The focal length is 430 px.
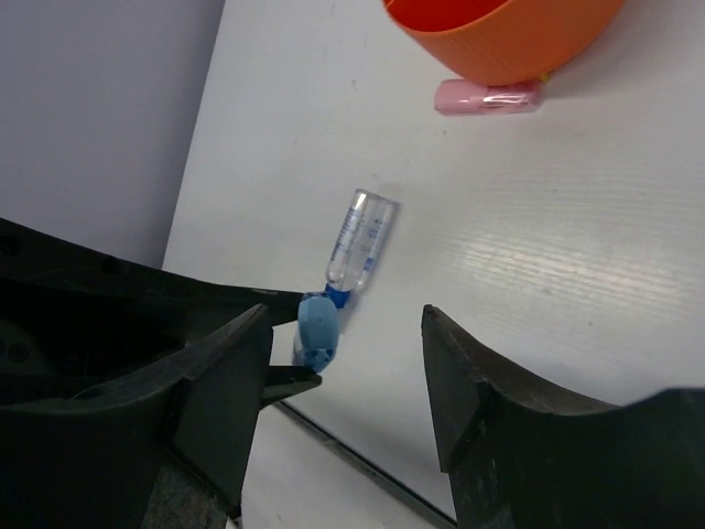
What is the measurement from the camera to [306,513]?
0.387 meters

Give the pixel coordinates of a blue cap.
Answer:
[338, 297]

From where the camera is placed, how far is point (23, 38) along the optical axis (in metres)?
0.575

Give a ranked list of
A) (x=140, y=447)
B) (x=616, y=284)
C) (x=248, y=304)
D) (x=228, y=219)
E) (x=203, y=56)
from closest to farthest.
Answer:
1. (x=140, y=447)
2. (x=248, y=304)
3. (x=616, y=284)
4. (x=228, y=219)
5. (x=203, y=56)

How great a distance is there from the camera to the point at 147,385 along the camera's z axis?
0.262 ft

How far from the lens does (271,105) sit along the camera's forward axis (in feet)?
1.809

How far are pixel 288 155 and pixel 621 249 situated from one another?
36.9 centimetres

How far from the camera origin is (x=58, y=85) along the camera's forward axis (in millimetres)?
609

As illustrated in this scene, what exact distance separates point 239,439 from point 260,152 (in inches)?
19.14

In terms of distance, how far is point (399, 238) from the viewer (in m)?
0.371

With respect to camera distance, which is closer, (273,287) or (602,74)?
(602,74)

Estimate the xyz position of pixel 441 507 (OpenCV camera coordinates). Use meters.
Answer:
(0.056, 0.175, 0.305)

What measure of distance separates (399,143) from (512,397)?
0.342 m

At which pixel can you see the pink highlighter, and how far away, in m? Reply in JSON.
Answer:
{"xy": [488, 96], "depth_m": 0.319}

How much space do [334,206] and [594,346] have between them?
0.268 m

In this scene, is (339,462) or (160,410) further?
(339,462)

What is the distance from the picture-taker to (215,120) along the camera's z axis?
65.6 centimetres

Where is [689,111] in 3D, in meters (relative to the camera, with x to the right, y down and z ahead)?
(0.184, -0.084, 0.241)

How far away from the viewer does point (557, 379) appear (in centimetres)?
26.6
